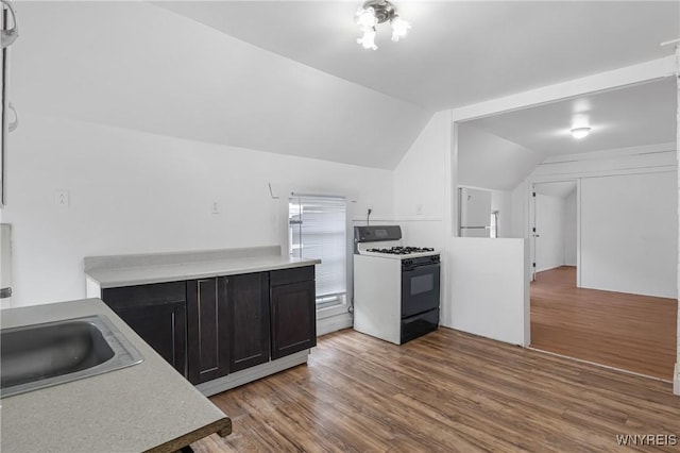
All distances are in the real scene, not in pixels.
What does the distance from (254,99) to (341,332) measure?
2.49 m

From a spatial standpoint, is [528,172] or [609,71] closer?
[609,71]

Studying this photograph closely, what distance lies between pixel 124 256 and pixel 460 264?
10.3ft

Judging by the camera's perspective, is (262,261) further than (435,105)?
No

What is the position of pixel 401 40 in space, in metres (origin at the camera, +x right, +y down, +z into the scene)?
(0.42, -1.27, 2.41)

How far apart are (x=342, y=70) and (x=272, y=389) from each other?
8.32 feet

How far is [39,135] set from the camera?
2180 mm

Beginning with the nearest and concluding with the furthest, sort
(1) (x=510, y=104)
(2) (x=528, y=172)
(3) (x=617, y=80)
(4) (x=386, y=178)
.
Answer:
(3) (x=617, y=80)
(1) (x=510, y=104)
(4) (x=386, y=178)
(2) (x=528, y=172)

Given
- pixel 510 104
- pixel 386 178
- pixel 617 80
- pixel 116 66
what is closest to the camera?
pixel 116 66

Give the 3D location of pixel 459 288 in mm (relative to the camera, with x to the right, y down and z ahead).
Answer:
(1312, 682, 3863)

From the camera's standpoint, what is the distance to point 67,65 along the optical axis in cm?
206

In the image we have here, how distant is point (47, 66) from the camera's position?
2027mm

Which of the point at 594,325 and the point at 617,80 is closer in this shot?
the point at 617,80

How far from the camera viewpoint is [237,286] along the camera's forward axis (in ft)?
8.06

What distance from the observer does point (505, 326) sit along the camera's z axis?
3.49 meters

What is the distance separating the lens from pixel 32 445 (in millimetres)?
587

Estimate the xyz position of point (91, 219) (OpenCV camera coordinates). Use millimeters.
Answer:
(-1660, -46, 2355)

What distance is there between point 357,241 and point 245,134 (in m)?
1.63

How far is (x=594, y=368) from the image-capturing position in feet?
9.49

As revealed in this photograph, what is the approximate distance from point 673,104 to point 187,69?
16.2 feet

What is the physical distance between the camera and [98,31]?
1.99m

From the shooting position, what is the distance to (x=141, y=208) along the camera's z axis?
2568 millimetres

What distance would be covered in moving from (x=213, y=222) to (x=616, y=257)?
6471 mm
